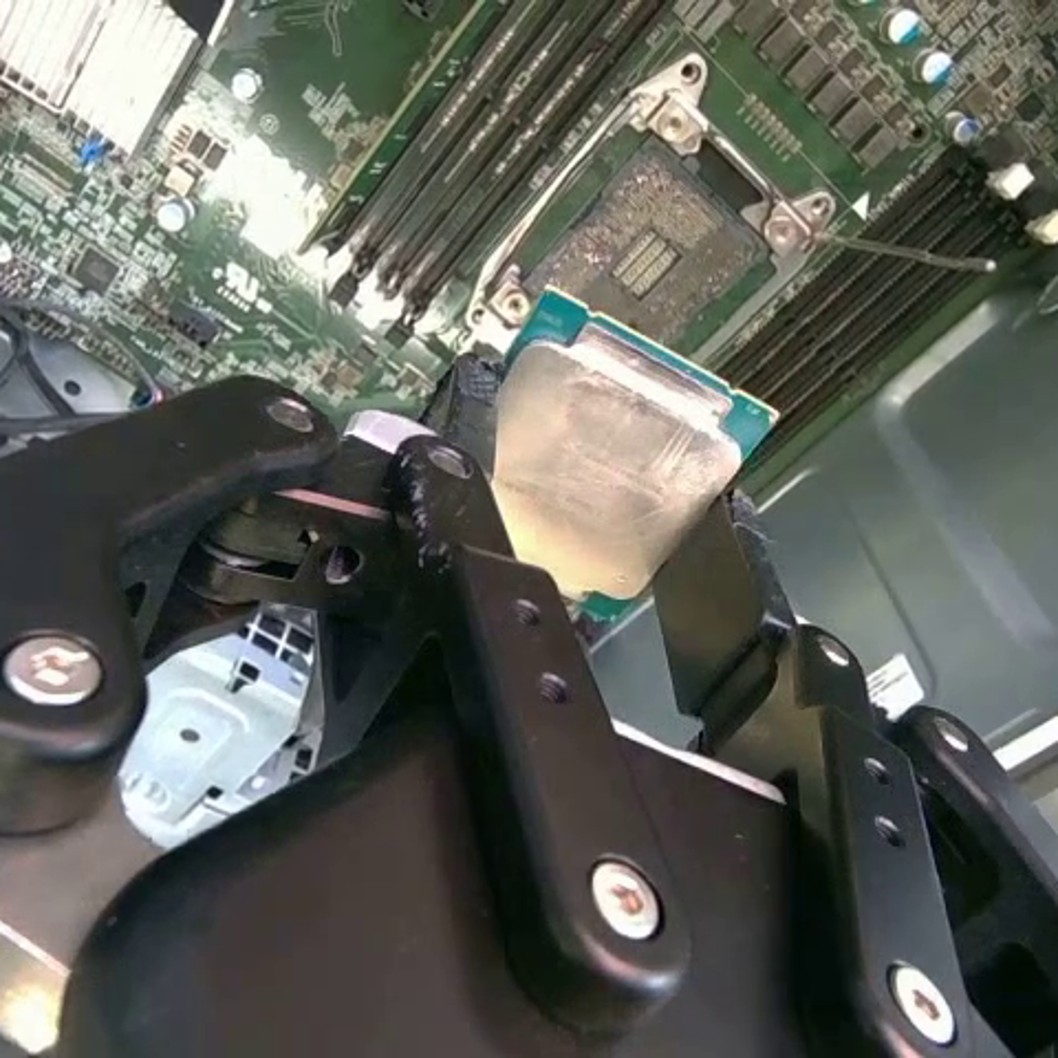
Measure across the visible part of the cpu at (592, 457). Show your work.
Physical size: about 4.1 cm
Edge pixels: (495, 401), (697, 518)
Size in the image = sqrt((697 - 495)^2 + (518 - 401)^2) = 233 px
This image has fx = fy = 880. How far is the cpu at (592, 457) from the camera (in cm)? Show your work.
Distance = focal length * physical size / size in the image = 880 * 4.1 / 233 = 15.5 cm
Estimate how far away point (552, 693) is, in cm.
8.0
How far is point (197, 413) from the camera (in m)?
0.096
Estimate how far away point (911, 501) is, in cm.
25.8
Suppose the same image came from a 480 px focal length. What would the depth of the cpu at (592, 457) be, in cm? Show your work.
Distance = focal length * physical size / size in the image = 480 * 4.1 / 233 = 8.4 cm
